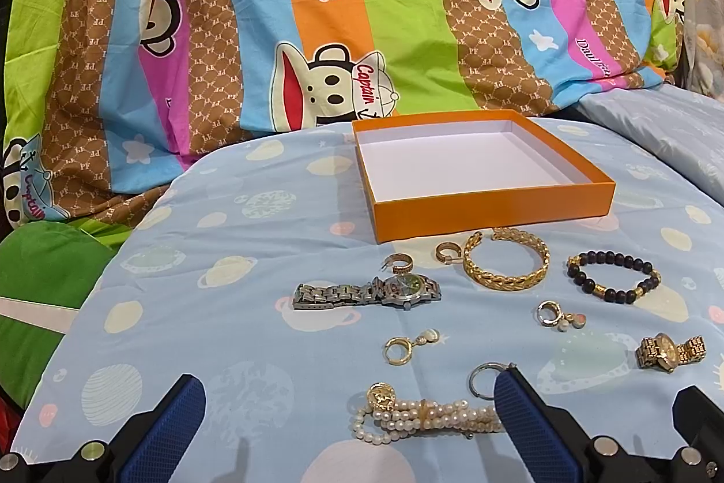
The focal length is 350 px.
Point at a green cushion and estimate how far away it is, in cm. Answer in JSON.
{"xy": [46, 263], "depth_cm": 36.1}
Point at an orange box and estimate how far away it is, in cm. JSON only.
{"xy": [463, 169], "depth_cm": 32.5}
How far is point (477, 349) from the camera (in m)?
0.17
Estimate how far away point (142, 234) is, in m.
0.31
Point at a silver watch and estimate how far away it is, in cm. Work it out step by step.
Location: (408, 289)
Edge pixels: (293, 303), (438, 287)
Size in the image = √((438 − 293)² + (303 − 287)²) = 146 px
True size ≈ 8.6 cm
Depth = focal length × true size ÷ size in the image = 350 × 8.6 ÷ 146 = 20.6 cm
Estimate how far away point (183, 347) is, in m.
0.19
